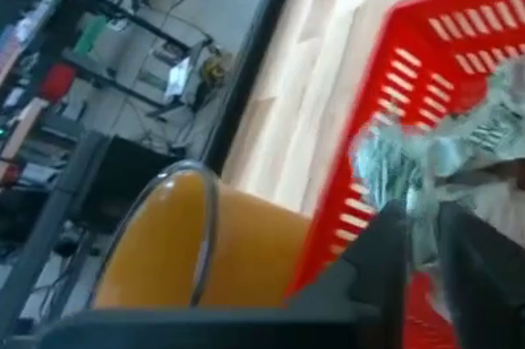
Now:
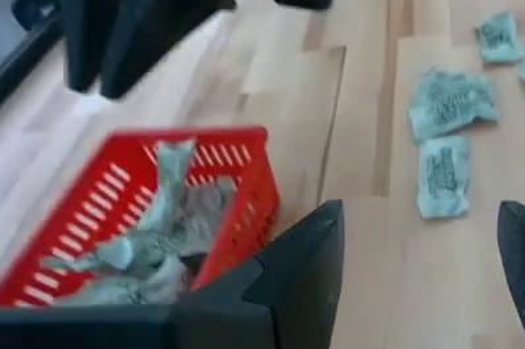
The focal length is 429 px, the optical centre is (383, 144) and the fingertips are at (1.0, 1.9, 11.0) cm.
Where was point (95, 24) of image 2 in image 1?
out of view
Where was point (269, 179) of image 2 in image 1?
out of view
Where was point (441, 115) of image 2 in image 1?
out of view
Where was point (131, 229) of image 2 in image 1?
[437, 127]
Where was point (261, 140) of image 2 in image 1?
out of view
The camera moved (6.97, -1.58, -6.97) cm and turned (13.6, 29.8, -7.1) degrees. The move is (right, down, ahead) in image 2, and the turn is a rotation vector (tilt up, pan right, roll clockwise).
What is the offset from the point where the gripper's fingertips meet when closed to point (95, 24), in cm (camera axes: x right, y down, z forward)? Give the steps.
Match in image 1: out of view, so can't triangulate
Estimated depth ≈ 19.9 cm
Right of the camera ≈ -13.6 cm
Down from the camera ≈ -5.7 cm
Offset = (right, down, depth) - fingertips = (-13.6, -5.7, 19.9) - (1.0, 1.9, 11.0) = (-14.6, -7.6, 8.9) cm
Between the fingers? no
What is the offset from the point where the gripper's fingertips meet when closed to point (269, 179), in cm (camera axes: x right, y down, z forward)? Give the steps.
Match in image 1: out of view, so can't triangulate
Estimated depth ≈ 24.6 cm
Right of the camera = (x - centre x) · depth / focal length = (269 - 383) · 24.6 / 429 = -6.5 cm
Down from the camera = (y - centre y) · depth / focal length = (179 - 144) · 24.6 / 429 = 2.0 cm
Offset = (right, down, depth) - fingertips = (-6.5, 2.0, 24.6) - (1.0, 1.9, 11.0) = (-7.5, 0.1, 13.6) cm
Between the fingers? no
